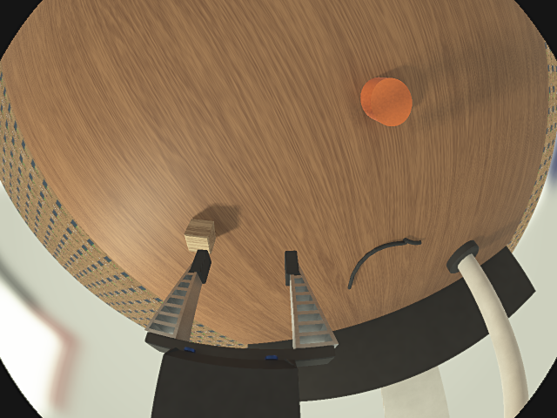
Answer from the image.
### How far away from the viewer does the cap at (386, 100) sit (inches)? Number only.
4.8

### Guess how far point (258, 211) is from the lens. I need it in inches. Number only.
8.3

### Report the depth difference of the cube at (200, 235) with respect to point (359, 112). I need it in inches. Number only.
1.8

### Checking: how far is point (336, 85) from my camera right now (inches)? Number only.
5.3

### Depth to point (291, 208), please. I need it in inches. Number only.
8.2

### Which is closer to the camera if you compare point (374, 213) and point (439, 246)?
point (374, 213)

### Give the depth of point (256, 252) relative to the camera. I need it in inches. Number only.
9.9

